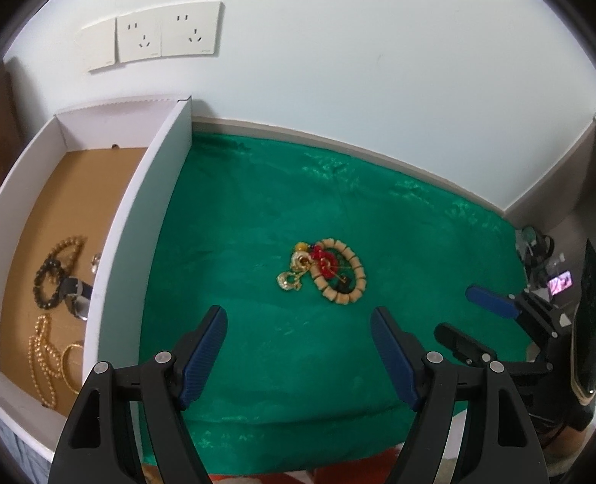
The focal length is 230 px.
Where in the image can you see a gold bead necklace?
(42, 354)

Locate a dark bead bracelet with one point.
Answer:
[46, 277]

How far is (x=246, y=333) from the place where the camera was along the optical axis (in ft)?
0.81

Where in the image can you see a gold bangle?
(69, 361)

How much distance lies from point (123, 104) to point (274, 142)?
0.901 ft

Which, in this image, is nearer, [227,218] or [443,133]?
[227,218]

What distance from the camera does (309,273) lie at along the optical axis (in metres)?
0.30

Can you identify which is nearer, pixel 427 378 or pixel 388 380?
pixel 427 378

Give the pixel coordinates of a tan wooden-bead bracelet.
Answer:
(352, 289)

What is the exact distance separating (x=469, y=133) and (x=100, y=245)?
67.7 cm

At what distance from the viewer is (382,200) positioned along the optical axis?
1.365ft

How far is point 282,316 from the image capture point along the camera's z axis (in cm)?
26.8

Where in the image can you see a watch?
(76, 296)

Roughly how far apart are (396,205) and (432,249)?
111 mm

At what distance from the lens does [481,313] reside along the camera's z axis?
36.6cm

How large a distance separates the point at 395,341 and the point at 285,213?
0.912 ft

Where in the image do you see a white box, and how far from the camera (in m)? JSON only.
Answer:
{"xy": [146, 232], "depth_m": 0.226}

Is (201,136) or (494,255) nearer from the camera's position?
(201,136)

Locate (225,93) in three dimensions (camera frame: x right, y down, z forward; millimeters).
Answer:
(-114, -236, 306)

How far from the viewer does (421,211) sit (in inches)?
17.23

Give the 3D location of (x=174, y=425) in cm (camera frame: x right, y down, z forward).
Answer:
(-3.3, 4.9, 4.2)

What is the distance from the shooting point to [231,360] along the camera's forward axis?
0.23 metres

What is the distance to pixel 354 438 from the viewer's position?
0.21m
